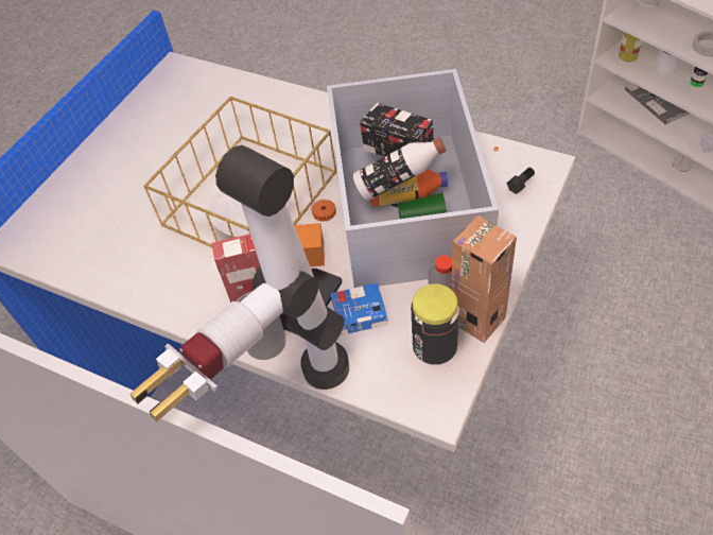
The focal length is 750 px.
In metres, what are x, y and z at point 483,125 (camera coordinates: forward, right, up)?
(2.894, 0.494, 0.552)

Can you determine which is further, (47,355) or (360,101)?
(360,101)

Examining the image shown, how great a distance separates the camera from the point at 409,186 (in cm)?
144.6

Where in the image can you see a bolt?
(520, 180)

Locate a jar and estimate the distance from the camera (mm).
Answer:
(435, 324), 1173 mm

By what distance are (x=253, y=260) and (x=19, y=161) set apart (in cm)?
62.6

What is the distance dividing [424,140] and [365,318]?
0.377 metres

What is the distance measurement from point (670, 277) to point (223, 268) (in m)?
1.683

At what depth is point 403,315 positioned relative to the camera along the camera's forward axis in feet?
4.399

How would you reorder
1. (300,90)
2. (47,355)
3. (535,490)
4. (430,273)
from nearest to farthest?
(47,355) < (430,273) < (300,90) < (535,490)

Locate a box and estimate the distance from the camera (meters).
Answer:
(482,276), 1.153 meters

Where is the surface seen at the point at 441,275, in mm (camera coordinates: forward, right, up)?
(1264, 145, -13)

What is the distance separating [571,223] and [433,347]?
4.926ft

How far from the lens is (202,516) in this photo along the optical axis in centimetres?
141.5

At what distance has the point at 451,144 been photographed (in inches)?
62.63

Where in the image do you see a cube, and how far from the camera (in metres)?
(312, 243), 1.385 metres

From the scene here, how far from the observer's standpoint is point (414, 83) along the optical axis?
1.489m

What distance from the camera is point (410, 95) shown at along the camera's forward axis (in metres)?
1.511

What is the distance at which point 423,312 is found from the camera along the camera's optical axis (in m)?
1.174

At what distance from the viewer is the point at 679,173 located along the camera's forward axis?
2.646m
